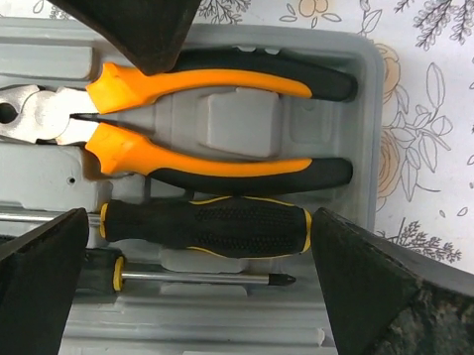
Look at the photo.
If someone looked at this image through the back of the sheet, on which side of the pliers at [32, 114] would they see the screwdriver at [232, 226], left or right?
left
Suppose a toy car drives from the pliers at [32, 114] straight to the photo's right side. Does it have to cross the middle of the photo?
yes
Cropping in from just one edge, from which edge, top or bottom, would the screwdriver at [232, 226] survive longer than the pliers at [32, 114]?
top
